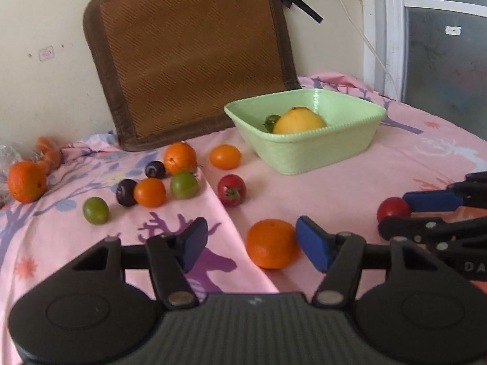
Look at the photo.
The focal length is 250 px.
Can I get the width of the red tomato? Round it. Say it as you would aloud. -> Three centimetres
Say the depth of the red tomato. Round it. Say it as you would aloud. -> Twenty-two centimetres
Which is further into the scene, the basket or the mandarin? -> The basket
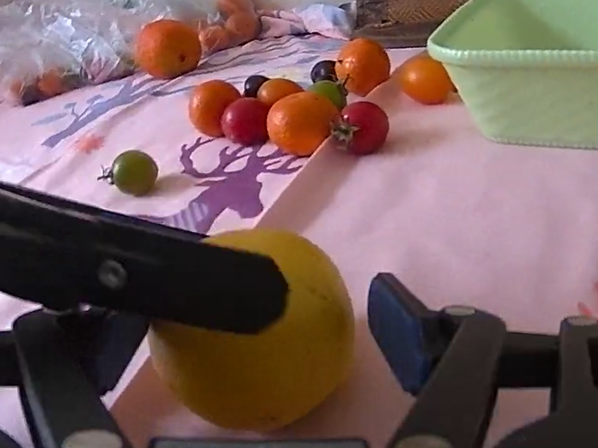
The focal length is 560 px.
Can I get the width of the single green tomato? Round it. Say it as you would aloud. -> Three centimetres
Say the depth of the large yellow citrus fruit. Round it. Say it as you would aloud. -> Twelve centimetres
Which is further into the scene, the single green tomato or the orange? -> The orange
